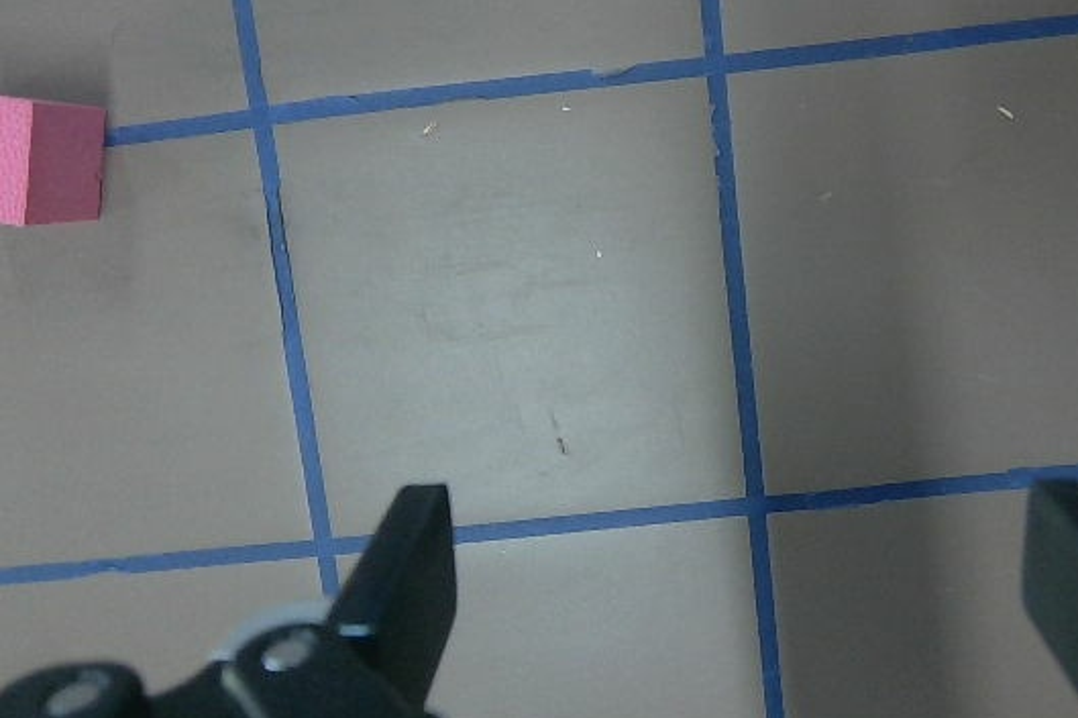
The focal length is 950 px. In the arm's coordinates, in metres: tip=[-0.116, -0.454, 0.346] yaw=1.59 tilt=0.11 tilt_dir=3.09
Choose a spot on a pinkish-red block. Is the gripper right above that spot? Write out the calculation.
Pinkish-red block: at (51, 141)
Where the gripper would land: (701, 277)
Gap right in the image: about -0.316 m
Gap up in the image: about 0.075 m
Image right, in the arm's axes = (cos(yaw), sin(yaw)) = (cos(1.59), sin(1.59)) = (-0.019, 1.000)
Image up, in the arm's axes = (-sin(yaw), cos(yaw)) = (-1.000, -0.019)
Move = gap right * image right + gap up * image up = -0.316 * (-0.019, 1.000) + 0.075 * (-1.000, -0.019) = (-0.069, -0.317) m
New position = tip + move = (-0.116, -0.454) + (-0.069, -0.317) = (-0.185, -0.771) m
Length of the move = sqrt((-0.069)^2 + (-0.317)^2) = 0.324 m
Lined up (within 0.02 m)? 0.324 >= 0.02, so no
